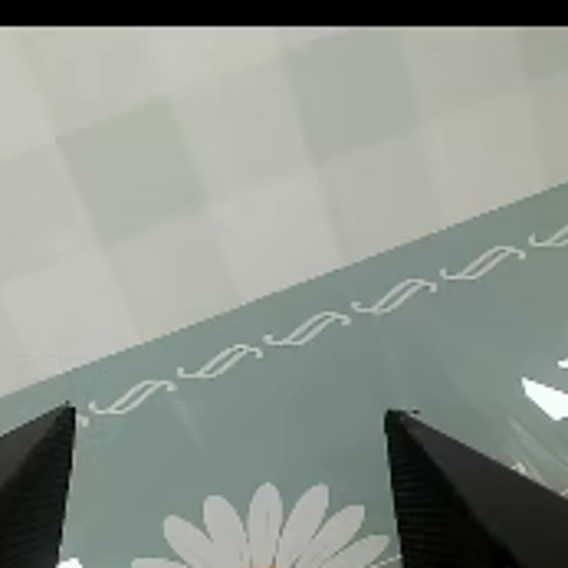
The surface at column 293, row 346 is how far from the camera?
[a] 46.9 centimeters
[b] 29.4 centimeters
[b] 29.4 centimeters
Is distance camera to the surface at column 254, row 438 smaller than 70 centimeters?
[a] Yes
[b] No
[a] Yes
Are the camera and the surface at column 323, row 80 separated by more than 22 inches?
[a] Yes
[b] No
[b] No
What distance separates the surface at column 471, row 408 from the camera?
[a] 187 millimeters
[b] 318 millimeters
[b] 318 millimeters
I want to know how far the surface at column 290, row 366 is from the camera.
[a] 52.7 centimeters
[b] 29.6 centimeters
[b] 29.6 centimeters
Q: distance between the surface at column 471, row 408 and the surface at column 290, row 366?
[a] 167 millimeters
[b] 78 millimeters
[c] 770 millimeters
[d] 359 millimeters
[b] 78 millimeters
